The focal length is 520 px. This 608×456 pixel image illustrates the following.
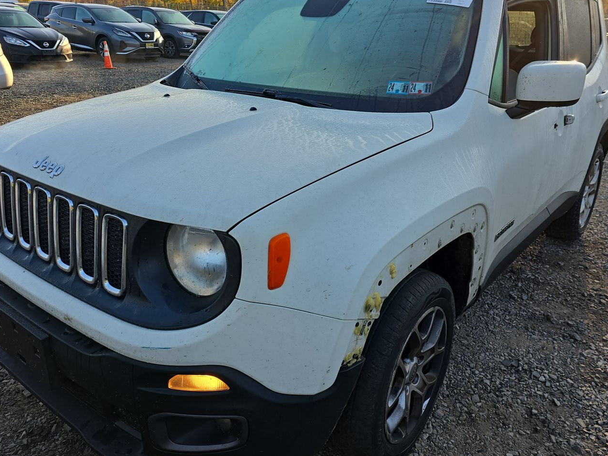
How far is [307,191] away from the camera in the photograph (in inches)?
60.9

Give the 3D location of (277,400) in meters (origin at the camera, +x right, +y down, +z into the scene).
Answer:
(-0.08, 0.50, 1.54)

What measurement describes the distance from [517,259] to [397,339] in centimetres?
270

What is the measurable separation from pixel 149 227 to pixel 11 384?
5.23 ft

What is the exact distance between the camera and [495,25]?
239 centimetres

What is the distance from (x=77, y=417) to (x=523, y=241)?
2402 millimetres

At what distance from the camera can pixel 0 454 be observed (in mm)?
2137

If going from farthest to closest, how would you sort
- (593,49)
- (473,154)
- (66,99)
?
(66,99) → (593,49) → (473,154)

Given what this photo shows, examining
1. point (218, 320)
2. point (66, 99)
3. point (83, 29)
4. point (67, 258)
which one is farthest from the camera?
point (83, 29)

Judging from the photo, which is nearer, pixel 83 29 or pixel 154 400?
pixel 154 400

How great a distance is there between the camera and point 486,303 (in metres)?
3.50

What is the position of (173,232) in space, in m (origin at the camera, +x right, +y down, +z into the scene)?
(-0.39, 0.01, 1.56)

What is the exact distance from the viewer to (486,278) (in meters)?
2.56

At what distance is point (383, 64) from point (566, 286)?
235cm

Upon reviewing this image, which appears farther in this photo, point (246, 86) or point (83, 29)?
point (83, 29)

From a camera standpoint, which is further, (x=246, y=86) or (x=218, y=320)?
(x=246, y=86)

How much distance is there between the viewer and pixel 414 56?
2.33 meters

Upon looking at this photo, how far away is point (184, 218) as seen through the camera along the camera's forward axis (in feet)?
4.78

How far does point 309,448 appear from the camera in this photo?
1677 millimetres

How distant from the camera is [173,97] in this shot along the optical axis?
8.18 ft

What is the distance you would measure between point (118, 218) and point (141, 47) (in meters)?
15.0

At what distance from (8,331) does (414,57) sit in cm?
197

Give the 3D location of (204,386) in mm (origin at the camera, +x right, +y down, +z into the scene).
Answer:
(-290, 459, 1518)
